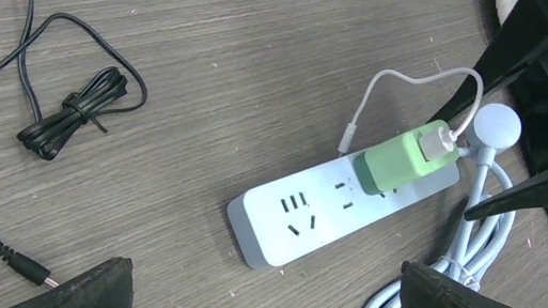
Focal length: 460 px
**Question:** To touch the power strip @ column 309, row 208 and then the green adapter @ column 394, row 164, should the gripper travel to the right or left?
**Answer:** right

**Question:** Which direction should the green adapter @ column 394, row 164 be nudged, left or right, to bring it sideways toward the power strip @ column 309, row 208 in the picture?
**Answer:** left

